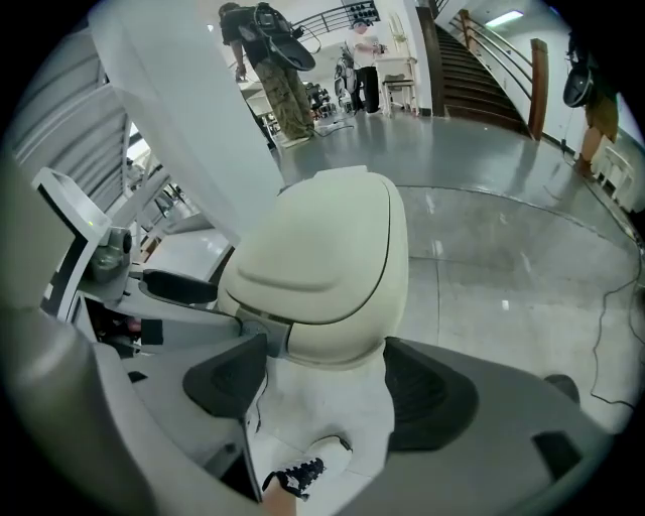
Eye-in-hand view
[request] How far into the scene is point (438, 216), counting from the camera (metres)?
[reply] The estimated depth of point (438, 216) from the camera is 0.358 m.
[request] Estimate the camera's range to point (456, 230). Report lengths in metres.
[reply] The depth of point (456, 230) is 0.365 m.
[request] Need depth of point (294, 150) from the camera. Report lengths in metres.
[reply] Along the camera's viewing axis, point (294, 150) is 1.032 m out.
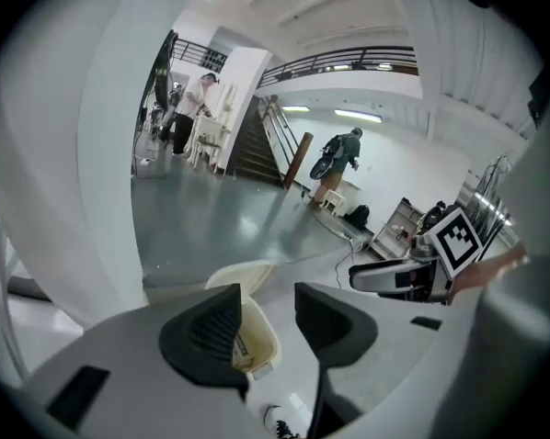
[request] How far into the scene is point (173, 273), counting from the camera (metres)?
[reply] The estimated depth of point (173, 273) from the camera is 0.486 m.
[request] Estimate the camera's range to point (350, 200). Report lengths in metres.
[reply] The depth of point (350, 200) is 2.931 m.
[request] Need depth of point (391, 242) from the camera. Report lengths in metres.
[reply] Along the camera's viewing axis, point (391, 242) is 2.444 m out.
